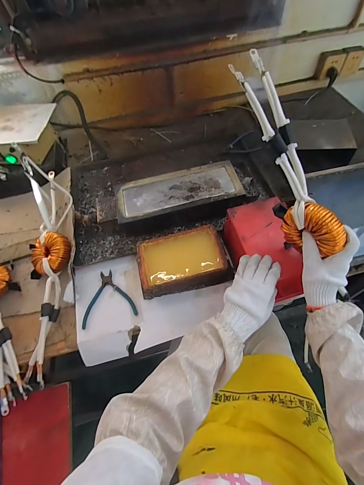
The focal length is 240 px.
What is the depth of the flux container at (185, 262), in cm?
60.6
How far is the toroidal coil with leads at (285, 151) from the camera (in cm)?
42.0
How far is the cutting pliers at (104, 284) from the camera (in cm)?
60.4
